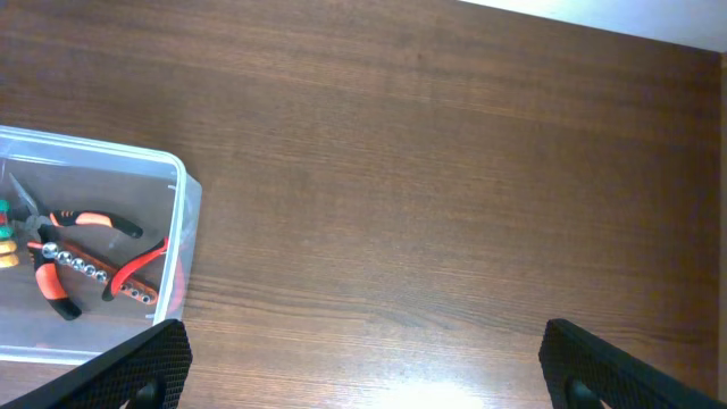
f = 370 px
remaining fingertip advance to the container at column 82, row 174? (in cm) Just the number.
30.6
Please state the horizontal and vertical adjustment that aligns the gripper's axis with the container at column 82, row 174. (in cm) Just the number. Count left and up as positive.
+30.9, -6.7
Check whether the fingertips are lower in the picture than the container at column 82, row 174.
yes
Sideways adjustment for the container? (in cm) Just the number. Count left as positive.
+30.9
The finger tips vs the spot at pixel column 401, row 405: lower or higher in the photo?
higher
